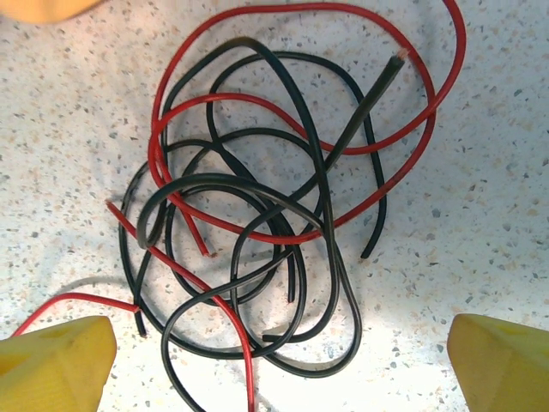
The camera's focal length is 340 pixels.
Operator: Report the depth value at the point at (380, 340). [metres] Leave out the unit.
Robot: 0.147
Operator: Of the two, the point at (381, 50) and the point at (41, 95), which one is farther back?
Robot: point at (41, 95)
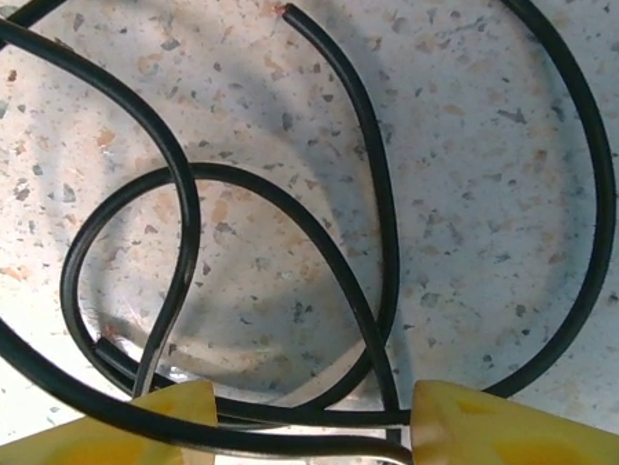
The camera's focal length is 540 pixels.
Operator: Report the depth value at the point at (73, 309). [metres] Leave out the unit.
Robot: 0.109
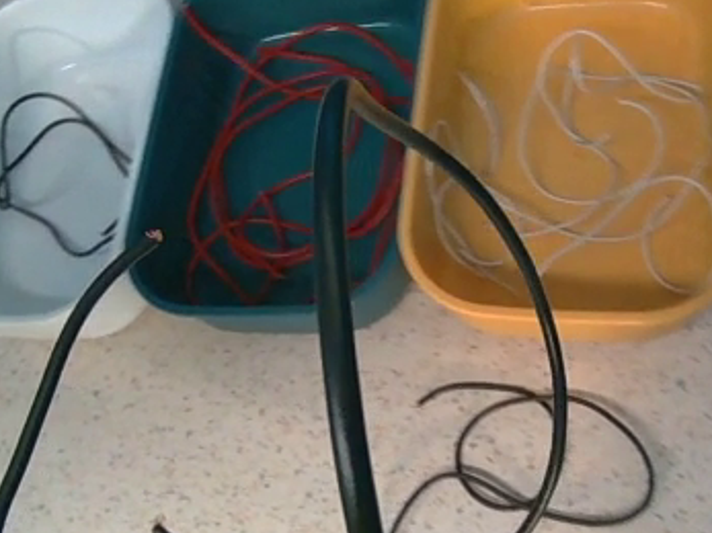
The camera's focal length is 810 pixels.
Operator: Report the depth value at the point at (540, 66). [metres] Leave out the unit.
Robot: 0.480
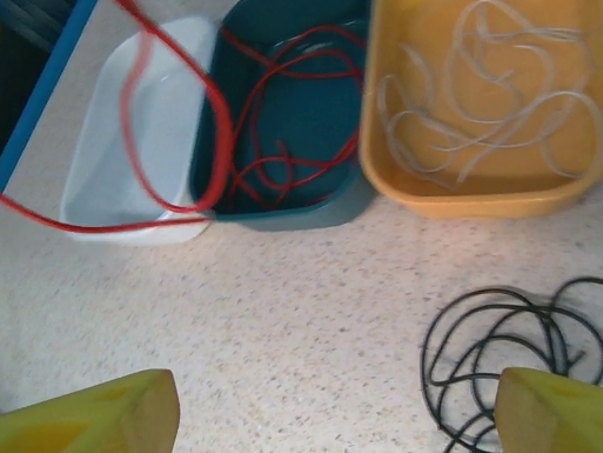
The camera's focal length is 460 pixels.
Operator: Report the depth value at the point at (249, 117). [metres] Leave out the unit.
Robot: 0.475
